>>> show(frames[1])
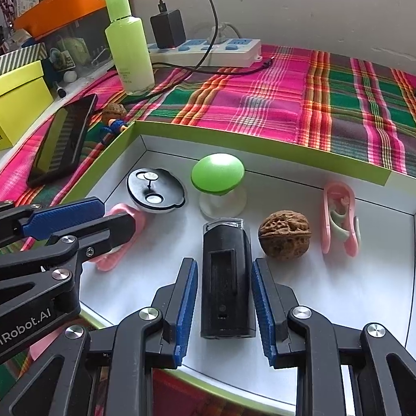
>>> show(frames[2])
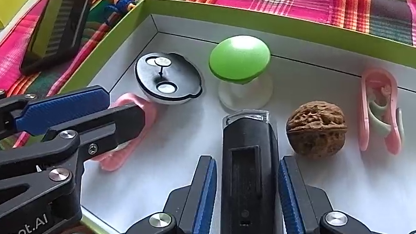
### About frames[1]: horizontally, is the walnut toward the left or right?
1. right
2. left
1

